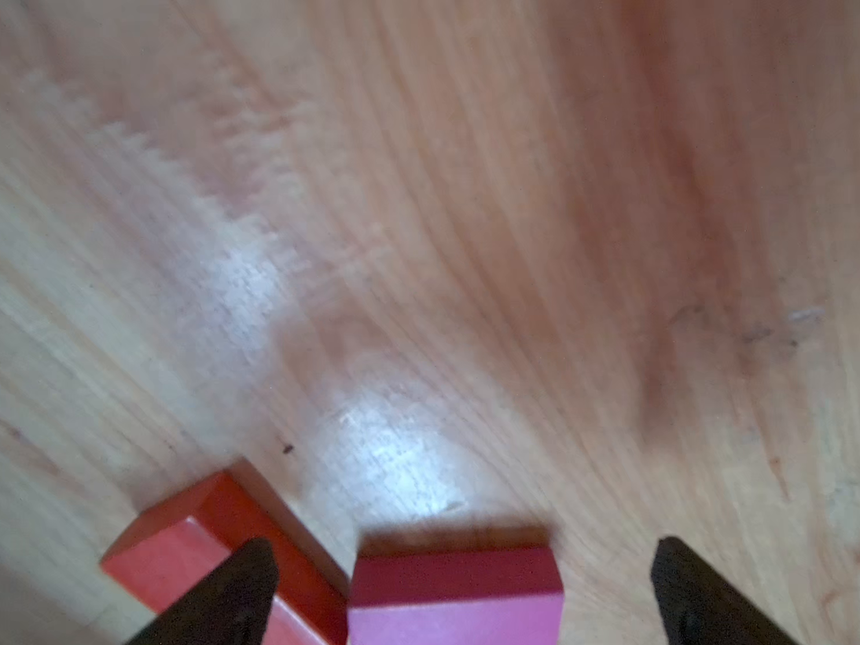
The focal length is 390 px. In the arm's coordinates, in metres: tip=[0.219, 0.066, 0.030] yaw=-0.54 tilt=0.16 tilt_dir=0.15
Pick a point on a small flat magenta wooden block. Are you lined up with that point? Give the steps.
Small flat magenta wooden block: pixel (455, 607)
Where the gripper would land: (453, 500)
Error right in the image ≈ -0.001 m
Error up in the image ≈ -0.023 m
Image right, in the arm's axes = (cos(yaw), sin(yaw)) = (cos(-0.54), sin(-0.54)) = (0.858, -0.514)
Image up, in the arm's axes = (-sin(yaw), cos(yaw)) = (0.514, 0.858)
Move = error right * image right + error up * image up = -0.001 * (0.858, -0.514) + (-0.023) * (0.514, 0.858) = (-0.013, -0.019) m
Target = tip + move = (0.219, 0.066) + (-0.013, -0.019) = (0.206, 0.047) m
Distance to move = sqrt((-0.013)^2 + (-0.019)^2) = 0.023 m
Lined up (within 0.02 m)? 0.023 >= 0.02, so no
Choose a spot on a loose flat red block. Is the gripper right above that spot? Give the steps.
Loose flat red block: pixel (182, 559)
Where the gripper would land: (453, 500)
Error right in the image ≈ -0.067 m
Error up in the image ≈ 0.002 m
Image right, in the arm's axes = (cos(yaw), sin(yaw)) = (cos(-0.54), sin(-0.54)) = (0.858, -0.514)
Image up, in the arm's axes = (-sin(yaw), cos(yaw)) = (0.514, 0.858)
Move = error right * image right + error up * image up = -0.067 * (0.858, -0.514) + 0.002 * (0.514, 0.858) = (-0.056, 0.036) m
Target = tip + move = (0.219, 0.066) + (-0.056, 0.036) = (0.163, 0.102) m
Distance to move = sqrt((-0.056)^2 + 0.036^2) = 0.067 m
Lined up (within 0.02 m)? 0.067 >= 0.02, so no
